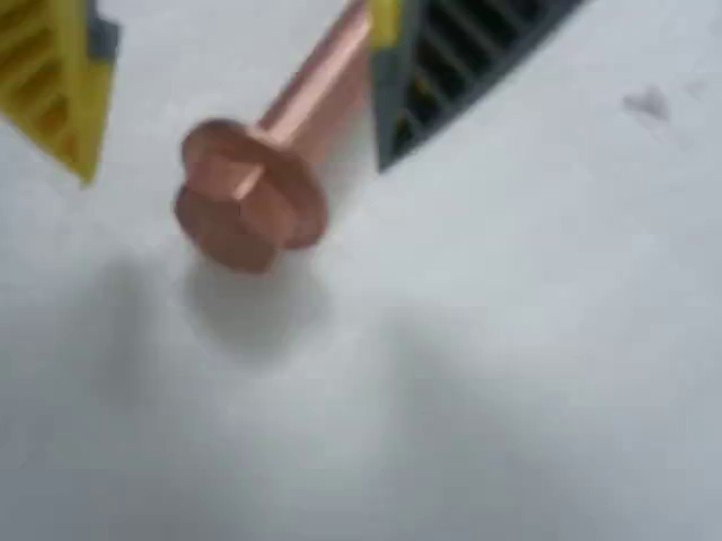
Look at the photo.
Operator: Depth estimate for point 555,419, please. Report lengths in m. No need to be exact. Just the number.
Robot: 0.17
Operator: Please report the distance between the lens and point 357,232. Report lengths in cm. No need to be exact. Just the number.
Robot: 16
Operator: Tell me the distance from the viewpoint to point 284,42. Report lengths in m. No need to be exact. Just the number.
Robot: 0.15
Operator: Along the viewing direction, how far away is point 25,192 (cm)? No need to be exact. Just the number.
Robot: 18
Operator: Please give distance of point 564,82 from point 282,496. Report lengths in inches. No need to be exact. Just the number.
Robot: 7
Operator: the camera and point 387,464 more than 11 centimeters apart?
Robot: Yes.
